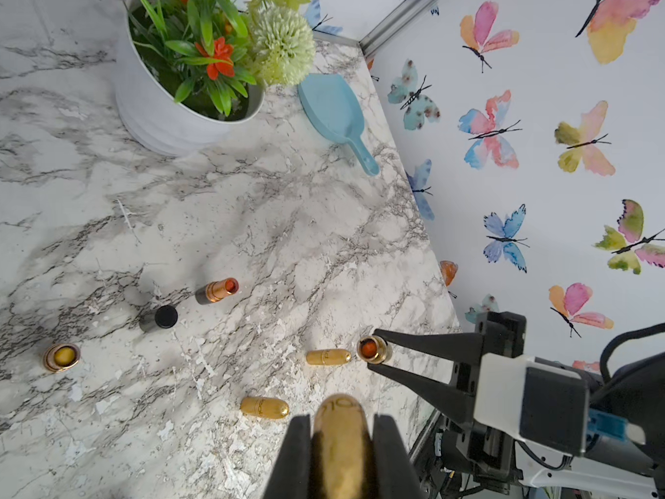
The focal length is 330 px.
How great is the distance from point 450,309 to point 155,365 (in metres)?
0.641

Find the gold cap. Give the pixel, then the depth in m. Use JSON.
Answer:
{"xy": [340, 456], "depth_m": 0.075}

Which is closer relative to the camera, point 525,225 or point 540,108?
point 540,108

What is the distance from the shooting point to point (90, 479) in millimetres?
274

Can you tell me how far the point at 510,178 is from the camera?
27.48 inches

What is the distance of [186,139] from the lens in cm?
32.0

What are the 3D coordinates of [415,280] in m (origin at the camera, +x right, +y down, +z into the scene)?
(0.175, 0.060, 0.691)

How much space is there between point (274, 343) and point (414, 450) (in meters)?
0.338

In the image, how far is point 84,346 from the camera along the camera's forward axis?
0.945 ft

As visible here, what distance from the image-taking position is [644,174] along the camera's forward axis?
0.568m

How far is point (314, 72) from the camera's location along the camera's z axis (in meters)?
0.597

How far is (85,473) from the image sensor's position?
10.73 inches

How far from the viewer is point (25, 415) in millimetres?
255

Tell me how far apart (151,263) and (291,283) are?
179 mm

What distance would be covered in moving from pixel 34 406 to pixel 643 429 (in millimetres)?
411

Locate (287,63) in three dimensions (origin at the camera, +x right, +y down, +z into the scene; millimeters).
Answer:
(-42, -166, 311)

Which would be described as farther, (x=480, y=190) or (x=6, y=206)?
(x=480, y=190)

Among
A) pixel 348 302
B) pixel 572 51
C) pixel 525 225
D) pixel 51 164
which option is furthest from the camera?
pixel 525 225
